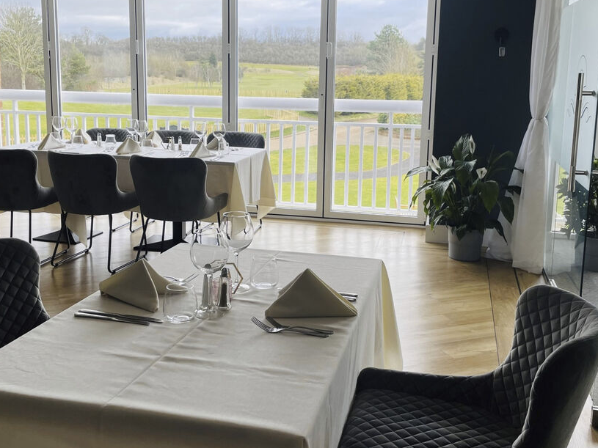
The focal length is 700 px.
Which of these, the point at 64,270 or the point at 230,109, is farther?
the point at 230,109

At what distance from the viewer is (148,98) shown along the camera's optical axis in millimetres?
6793

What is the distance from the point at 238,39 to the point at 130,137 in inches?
69.1

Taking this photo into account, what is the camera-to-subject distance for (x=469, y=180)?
508cm

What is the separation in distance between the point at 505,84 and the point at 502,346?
2.68 meters

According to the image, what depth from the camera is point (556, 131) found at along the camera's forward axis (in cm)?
436

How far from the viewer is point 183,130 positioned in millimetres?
5858

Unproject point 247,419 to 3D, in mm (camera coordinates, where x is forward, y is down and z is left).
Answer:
(1350, 377, 99)

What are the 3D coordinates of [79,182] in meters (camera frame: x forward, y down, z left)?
(4.57, -0.27, 1.44)

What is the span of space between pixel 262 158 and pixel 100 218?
6.03 feet

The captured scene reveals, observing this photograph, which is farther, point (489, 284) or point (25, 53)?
point (25, 53)

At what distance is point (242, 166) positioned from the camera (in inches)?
194

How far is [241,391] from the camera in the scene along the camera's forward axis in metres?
1.47

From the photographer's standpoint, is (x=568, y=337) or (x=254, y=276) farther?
(x=254, y=276)

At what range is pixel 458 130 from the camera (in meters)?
5.63

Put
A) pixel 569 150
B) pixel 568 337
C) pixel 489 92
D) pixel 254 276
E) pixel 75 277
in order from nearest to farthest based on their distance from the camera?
pixel 568 337
pixel 254 276
pixel 569 150
pixel 75 277
pixel 489 92

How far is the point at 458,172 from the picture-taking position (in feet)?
16.4

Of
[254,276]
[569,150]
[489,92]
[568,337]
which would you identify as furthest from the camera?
[489,92]

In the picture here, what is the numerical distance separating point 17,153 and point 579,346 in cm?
400

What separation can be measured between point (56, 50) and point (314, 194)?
2.92 meters

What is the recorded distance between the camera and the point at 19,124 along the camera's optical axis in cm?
727

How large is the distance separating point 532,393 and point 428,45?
4.83 metres

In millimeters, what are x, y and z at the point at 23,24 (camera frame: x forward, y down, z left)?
(6954, -1994, 2750)
